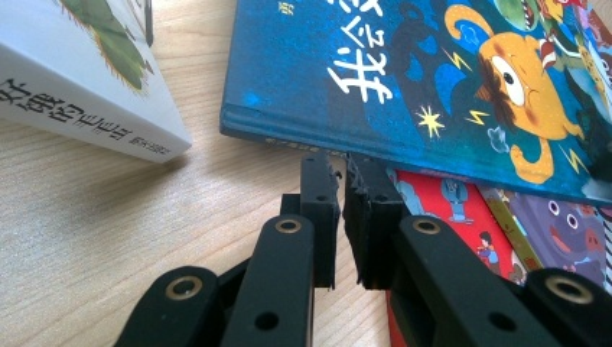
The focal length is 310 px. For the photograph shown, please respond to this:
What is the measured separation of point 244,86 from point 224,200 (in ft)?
0.167

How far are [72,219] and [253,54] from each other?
3.63 inches

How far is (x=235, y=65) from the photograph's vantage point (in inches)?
4.67

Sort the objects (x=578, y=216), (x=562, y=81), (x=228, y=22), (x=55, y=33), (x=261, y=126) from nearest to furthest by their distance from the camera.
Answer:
(x=55, y=33)
(x=261, y=126)
(x=228, y=22)
(x=578, y=216)
(x=562, y=81)

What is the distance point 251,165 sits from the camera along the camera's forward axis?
147 millimetres

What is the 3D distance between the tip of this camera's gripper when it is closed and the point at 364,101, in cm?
5.1

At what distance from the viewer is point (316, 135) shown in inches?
4.75

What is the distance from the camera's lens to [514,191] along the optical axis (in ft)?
0.576

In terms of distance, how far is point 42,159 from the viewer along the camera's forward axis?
118 mm

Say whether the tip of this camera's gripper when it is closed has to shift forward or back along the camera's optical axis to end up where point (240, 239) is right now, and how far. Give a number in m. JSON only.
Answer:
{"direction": "forward", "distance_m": 0.023}

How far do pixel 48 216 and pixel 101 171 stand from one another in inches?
0.91

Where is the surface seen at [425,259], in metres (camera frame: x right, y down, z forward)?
(0.023, 0.017, 0.062)

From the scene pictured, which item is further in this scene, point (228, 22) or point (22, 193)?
point (228, 22)

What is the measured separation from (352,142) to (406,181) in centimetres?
5.1

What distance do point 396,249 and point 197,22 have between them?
15.1 centimetres

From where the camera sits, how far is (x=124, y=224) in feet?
0.396

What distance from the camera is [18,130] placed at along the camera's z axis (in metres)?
0.118

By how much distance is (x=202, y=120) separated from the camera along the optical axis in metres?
0.146

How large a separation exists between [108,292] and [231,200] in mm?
56

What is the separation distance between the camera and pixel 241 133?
0.111 metres

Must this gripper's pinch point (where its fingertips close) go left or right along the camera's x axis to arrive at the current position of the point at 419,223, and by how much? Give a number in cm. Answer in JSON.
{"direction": "right", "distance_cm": 1.7}

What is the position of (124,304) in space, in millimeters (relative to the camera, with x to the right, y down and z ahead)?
(-66, 47, 113)

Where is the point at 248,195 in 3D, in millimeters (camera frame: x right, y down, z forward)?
(-26, 10, 142)

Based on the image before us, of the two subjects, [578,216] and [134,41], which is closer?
[134,41]

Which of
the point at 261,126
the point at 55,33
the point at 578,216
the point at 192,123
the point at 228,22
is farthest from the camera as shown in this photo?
the point at 578,216

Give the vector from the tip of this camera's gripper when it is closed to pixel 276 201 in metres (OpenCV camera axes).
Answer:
(-0.024, 0.011, 0.035)

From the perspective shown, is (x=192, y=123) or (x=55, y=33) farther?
(x=192, y=123)
